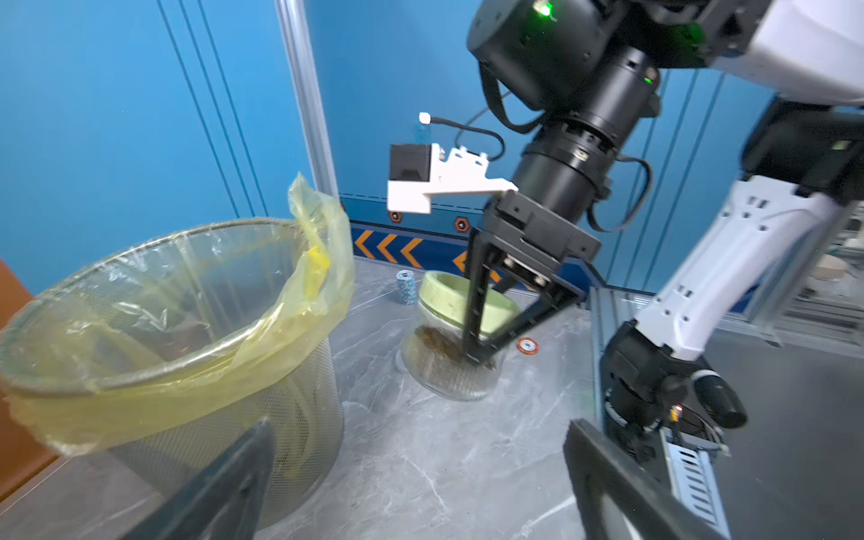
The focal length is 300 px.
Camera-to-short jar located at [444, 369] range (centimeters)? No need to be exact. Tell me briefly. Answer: About 22 cm.
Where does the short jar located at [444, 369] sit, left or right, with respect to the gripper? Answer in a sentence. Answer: For the short jar located at [444, 369], it's right.
